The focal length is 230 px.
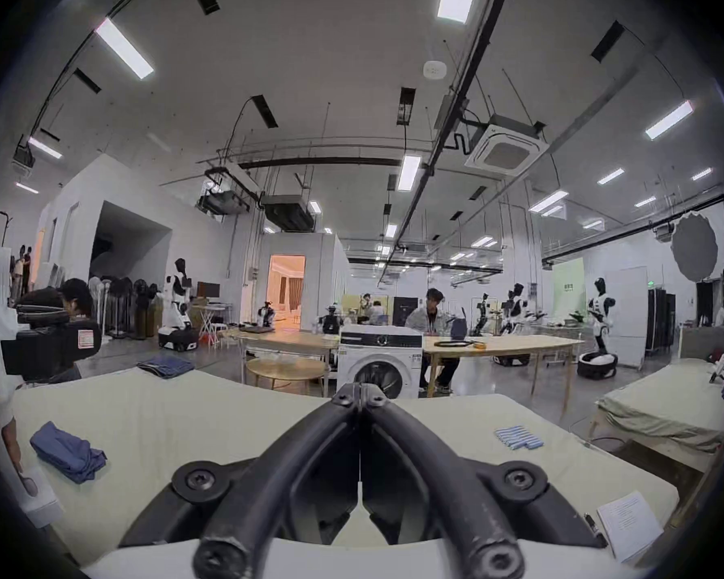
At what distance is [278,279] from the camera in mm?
6680

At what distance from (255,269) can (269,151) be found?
3513mm

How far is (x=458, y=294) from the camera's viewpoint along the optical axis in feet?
27.87

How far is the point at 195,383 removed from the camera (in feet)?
2.90

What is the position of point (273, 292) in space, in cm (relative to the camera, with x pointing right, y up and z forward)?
(-267.2, -9.8, 661.4)

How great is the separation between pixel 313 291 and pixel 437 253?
5.59 meters

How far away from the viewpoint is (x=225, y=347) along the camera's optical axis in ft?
13.11

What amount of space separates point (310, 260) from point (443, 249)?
568.8cm

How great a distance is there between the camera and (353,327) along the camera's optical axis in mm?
1643

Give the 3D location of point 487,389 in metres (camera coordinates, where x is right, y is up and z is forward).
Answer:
(1.685, -1.350, 2.617)

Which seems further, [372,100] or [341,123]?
[341,123]

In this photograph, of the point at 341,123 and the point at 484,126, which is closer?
the point at 484,126

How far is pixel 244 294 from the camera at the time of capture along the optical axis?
19.388ft

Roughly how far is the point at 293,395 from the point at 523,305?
4243 millimetres

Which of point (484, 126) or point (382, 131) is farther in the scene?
point (382, 131)

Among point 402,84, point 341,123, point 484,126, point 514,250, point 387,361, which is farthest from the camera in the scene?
point 514,250

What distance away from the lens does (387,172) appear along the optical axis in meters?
6.79

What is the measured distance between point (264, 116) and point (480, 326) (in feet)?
26.48

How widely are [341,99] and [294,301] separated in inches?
216.68

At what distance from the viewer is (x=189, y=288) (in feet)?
10.94

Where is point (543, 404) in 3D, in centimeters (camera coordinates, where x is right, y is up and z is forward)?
(202.3, -129.2, 184.2)

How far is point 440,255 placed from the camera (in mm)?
9330

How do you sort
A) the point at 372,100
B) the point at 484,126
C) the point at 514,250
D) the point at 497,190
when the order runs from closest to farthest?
the point at 484,126 < the point at 372,100 < the point at 514,250 < the point at 497,190
